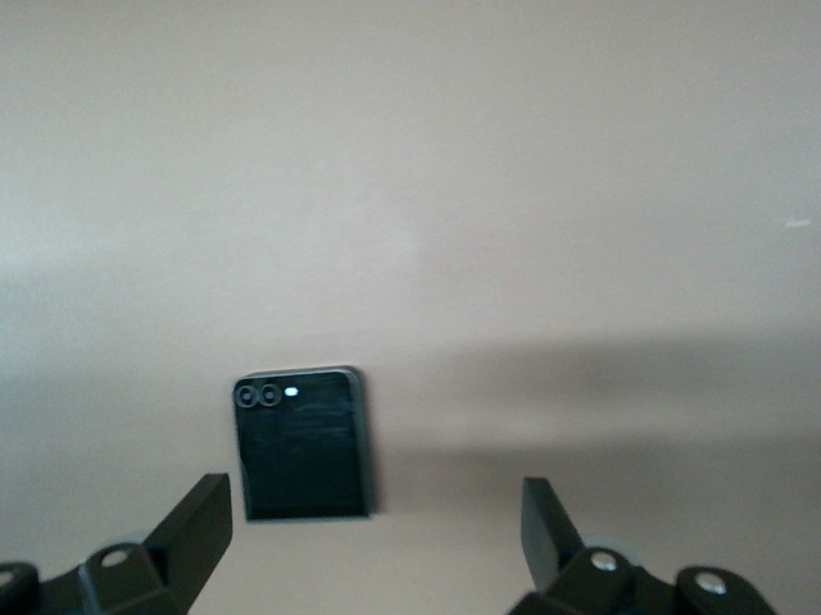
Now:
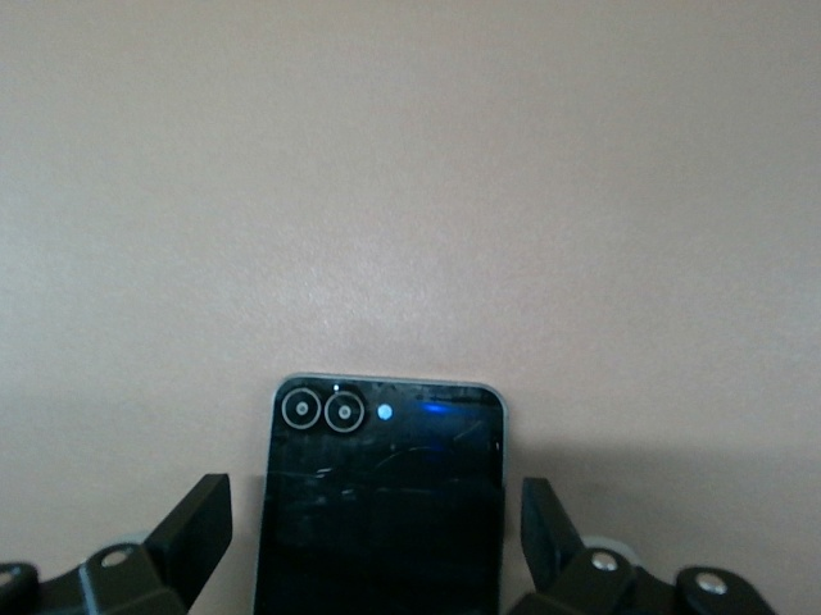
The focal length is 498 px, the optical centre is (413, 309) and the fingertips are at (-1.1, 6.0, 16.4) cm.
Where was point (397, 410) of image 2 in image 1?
[298, 389]
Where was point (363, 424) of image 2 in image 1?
[281, 400]
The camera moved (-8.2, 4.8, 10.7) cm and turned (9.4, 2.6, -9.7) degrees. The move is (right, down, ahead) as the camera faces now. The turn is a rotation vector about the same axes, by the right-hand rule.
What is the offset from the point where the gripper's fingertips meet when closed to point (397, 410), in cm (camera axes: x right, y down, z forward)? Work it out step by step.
In image 1: (298, 389)
Lens distortion: small
Without the rotation = (298, 389) rotated by (-9.4, -2.6, 9.7) degrees = (249, 453)
Shift in x = 249 - 397 = -148 px
Pixels from centre = 249 - 413 = -164 px
Depth = (focal length * move right - pixels from centre * move ahead) / shift = (498 * (-8.2) - (-164) * 10.7) / (-148) = (-4083.6 - (-1754.8)) / (-148) = -2328.8 / (-148) = 15.7 cm
Right of the camera = (x - centre x) * depth / focal length = (397 - 413) * 15.7 / 498 = -0.5 cm
Down from the camera = (y - centre y) * depth / focal length = (410 - 309) * 15.7 / 498 = 3.2 cm
From the fingertips = (right, down, depth) - fingertips = (-0.5, 3.2, 15.7) - (-1.1, 6.0, 16.4) = (0.6, -2.8, -0.7) cm
Would closing now pinch that exact spot? no
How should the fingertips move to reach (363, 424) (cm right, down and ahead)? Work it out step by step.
In image 1: (281, 400)
Lens distortion: small
Without the rotation = (281, 400) rotated by (-9.4, -2.6, 9.7) degrees = (229, 462)
Shift in x = 229 - 363 = -134 px
Pixels from centre = 229 - 413 = -184 px
Depth = (focal length * move right - pixels from centre * move ahead) / shift = (498 * (-8.2) - (-184) * 10.7) / (-134) = (-4083.6 - (-1968.8)) / (-134) = -2114.8 / (-134) = 15.8 cm
Right of the camera = (x - centre x) * depth / focal length = (363 - 413) * 15.8 / 498 = -1.6 cm
Down from the camera = (y - centre y) * depth / focal length = (424 - 309) * 15.8 / 498 = 3.6 cm
From the fingertips = (right, down, depth) - fingertips = (-1.6, 3.6, 15.8) - (-1.1, 6.0, 16.4) = (-0.5, -2.4, -0.6) cm
Would closing now pinch that exact spot? no
